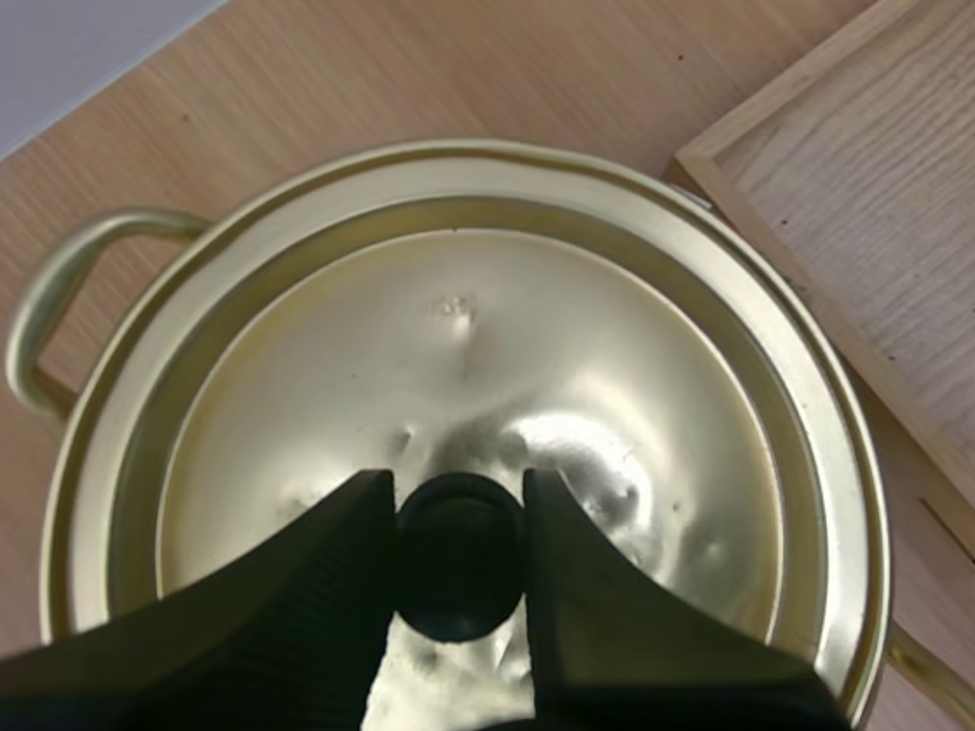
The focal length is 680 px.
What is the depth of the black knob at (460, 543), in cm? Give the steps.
Physical size ≈ 2.8 cm
Endpoints: (456, 643), (463, 474)
Size in pixels = √((463 - 456)² + (643 - 474)²) = 169 px
Distance from the camera = focal length × physical size / size in pixels = 680 × 2.8 / 169 = 11.3 cm
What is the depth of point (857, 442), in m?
0.143
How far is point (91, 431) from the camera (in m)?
0.144
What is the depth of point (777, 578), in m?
0.143
